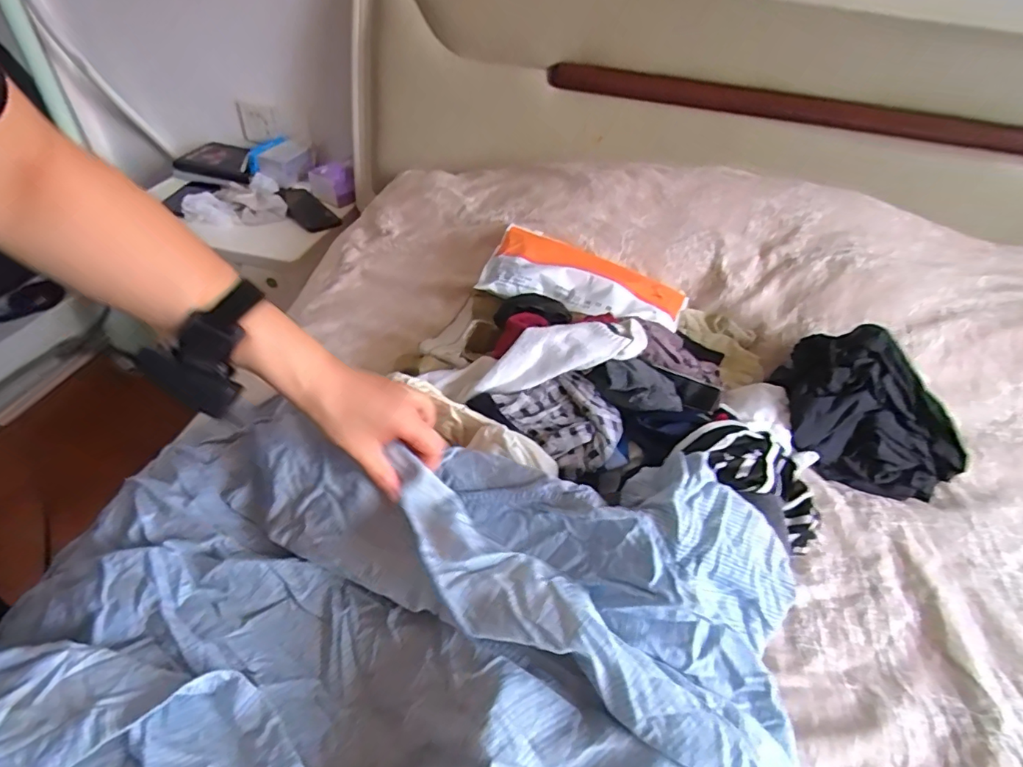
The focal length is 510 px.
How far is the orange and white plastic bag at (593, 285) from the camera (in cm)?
68.4
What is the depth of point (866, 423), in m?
0.52
